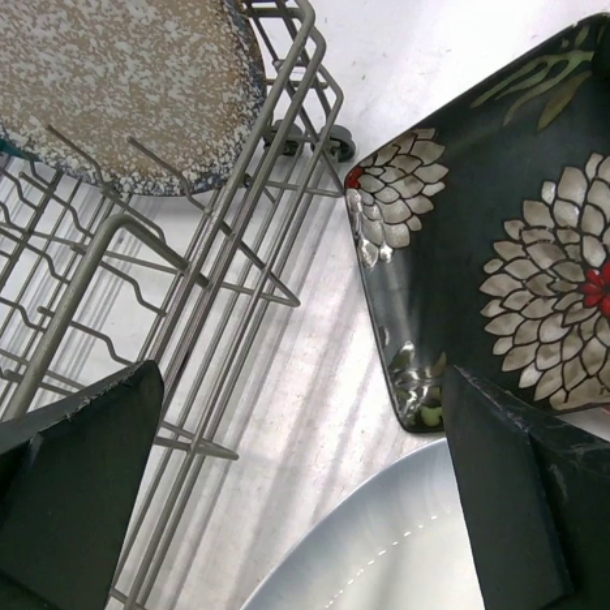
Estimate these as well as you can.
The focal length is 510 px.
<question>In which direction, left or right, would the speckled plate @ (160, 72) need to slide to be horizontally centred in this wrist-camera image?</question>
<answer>Right.</answer>
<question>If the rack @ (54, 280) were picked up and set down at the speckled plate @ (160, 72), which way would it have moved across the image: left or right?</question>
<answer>Right.</answer>
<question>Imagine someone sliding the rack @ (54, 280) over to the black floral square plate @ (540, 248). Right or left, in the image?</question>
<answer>Right.</answer>
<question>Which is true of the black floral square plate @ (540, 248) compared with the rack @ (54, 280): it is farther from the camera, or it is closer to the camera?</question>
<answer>Closer.</answer>
